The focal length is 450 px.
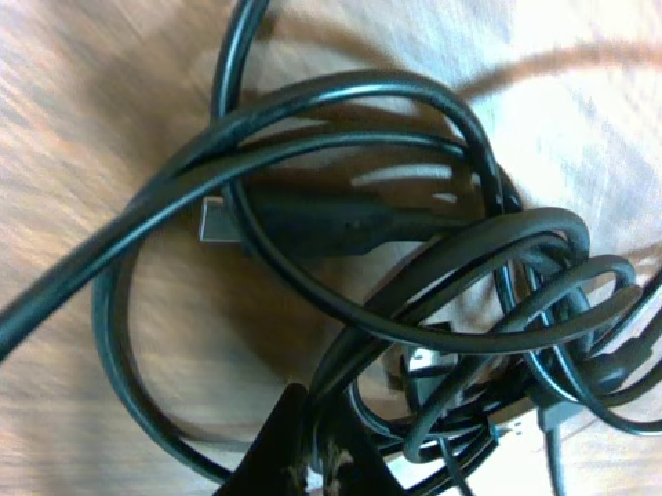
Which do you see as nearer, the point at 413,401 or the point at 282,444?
the point at 282,444

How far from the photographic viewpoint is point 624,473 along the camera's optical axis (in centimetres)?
27.4

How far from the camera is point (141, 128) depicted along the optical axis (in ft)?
0.198

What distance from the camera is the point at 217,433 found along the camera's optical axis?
10.0 cm

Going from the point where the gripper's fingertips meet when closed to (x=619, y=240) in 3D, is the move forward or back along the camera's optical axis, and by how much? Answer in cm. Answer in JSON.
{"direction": "forward", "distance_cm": 3.4}

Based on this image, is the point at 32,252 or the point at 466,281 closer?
the point at 32,252

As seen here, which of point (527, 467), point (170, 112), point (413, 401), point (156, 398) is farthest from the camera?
point (527, 467)

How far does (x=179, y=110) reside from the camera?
0.061 meters

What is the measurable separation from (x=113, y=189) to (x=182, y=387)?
0.044 m

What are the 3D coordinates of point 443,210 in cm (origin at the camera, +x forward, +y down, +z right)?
(9.2, -0.8, 2.3)

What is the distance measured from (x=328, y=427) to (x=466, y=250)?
41mm

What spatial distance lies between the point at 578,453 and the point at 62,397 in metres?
0.233

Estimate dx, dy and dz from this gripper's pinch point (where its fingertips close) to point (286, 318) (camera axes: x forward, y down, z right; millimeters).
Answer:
(-5, -20, -6)

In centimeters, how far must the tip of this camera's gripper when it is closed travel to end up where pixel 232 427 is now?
2.1

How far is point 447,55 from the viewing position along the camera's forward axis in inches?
2.92

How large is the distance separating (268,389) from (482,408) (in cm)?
6.3

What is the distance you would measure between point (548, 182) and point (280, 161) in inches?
2.56

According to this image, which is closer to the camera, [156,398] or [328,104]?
[328,104]

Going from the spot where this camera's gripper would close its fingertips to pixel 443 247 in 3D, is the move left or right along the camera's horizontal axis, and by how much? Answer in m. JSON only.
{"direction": "right", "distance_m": 0.025}

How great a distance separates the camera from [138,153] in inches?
2.43

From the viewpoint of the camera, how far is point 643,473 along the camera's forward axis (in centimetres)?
29.3

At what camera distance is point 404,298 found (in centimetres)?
8.6

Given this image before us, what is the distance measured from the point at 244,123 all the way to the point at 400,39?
29 mm

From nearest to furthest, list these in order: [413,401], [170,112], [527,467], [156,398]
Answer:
[170,112] < [156,398] < [413,401] < [527,467]

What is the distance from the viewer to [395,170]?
3.21 inches

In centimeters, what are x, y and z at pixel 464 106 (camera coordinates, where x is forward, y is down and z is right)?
(7.5, -2.4, 2.2)

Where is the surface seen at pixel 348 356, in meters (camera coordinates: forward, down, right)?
(0.089, 0.021, 0.003)
